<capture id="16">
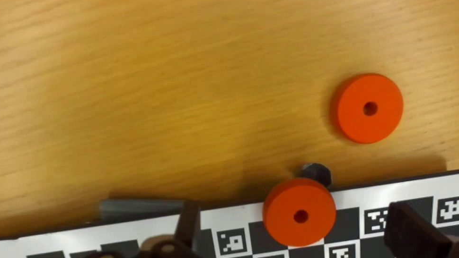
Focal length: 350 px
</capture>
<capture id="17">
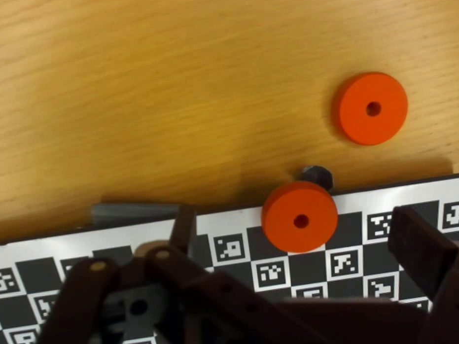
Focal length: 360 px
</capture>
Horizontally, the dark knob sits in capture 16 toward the right.
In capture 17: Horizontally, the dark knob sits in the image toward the right.
